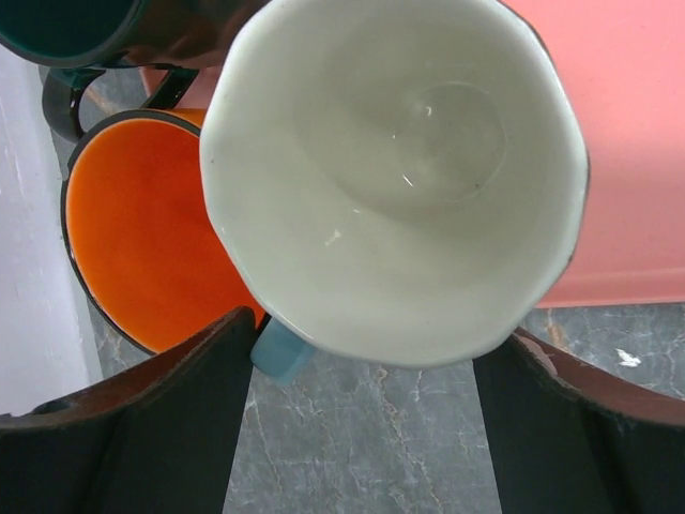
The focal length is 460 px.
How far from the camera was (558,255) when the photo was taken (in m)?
0.09

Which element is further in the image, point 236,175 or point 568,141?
point 236,175

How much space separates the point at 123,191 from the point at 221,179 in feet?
0.34

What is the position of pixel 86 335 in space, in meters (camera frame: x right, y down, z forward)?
(-0.178, 0.055, 0.330)

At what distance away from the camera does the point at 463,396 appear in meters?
0.23

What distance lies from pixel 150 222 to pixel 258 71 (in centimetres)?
12.9

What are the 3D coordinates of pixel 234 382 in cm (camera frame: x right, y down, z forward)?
(-2.8, 3.3, 12.4)

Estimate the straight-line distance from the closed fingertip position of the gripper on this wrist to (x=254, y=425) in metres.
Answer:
0.18

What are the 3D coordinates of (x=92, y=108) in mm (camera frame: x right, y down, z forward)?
(-137, -81, 260)

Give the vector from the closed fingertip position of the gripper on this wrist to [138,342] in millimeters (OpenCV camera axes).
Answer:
(-81, 12, 25)

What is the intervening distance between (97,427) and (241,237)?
59 mm

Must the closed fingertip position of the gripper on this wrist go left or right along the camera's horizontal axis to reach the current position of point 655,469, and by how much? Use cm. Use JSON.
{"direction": "right", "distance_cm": 3.1}

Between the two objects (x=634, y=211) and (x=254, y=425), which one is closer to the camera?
(x=634, y=211)

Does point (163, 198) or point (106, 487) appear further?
point (163, 198)

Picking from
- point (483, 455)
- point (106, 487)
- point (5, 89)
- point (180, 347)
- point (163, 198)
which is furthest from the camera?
point (5, 89)

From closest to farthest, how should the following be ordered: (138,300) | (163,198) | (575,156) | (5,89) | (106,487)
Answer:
(106,487) → (575,156) → (138,300) → (163,198) → (5,89)

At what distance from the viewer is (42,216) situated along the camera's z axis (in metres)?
0.30

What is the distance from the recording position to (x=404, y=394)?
247 mm

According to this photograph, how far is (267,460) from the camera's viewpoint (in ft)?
0.99

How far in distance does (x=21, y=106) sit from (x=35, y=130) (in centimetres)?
1.4

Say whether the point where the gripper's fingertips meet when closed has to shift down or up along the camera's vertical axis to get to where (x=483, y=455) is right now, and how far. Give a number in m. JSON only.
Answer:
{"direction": "down", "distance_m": 0.086}

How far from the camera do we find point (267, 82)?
0.344ft

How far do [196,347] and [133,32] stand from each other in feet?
0.31

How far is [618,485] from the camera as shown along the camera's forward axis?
60 millimetres

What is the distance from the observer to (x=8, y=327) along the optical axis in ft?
0.95

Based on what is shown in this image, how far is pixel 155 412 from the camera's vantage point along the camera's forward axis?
0.262 feet

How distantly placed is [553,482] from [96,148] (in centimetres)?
16.8
